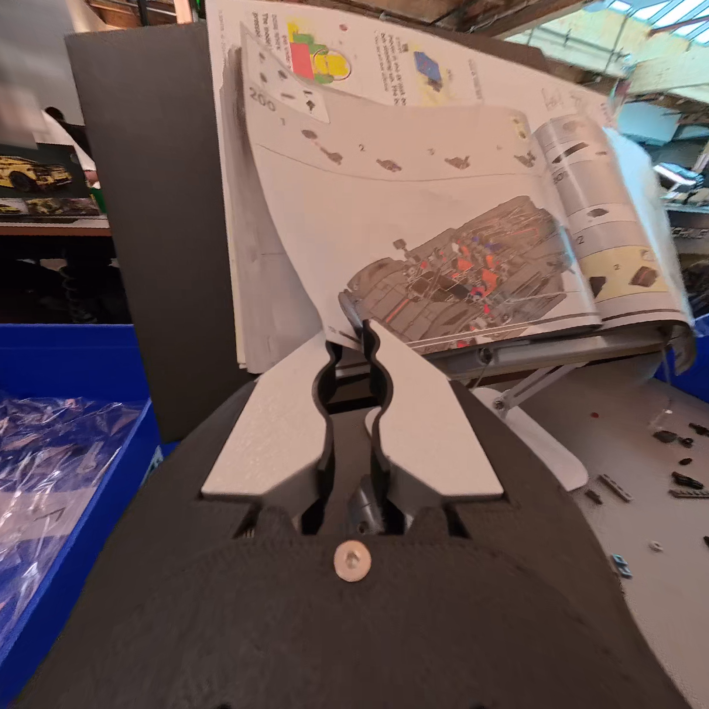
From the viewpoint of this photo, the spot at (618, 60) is 4870 mm away.
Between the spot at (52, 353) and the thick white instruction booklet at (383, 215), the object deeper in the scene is the spot at (52, 353).
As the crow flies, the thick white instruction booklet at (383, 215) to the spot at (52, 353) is 373 mm.
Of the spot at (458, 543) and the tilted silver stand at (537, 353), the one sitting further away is the tilted silver stand at (537, 353).
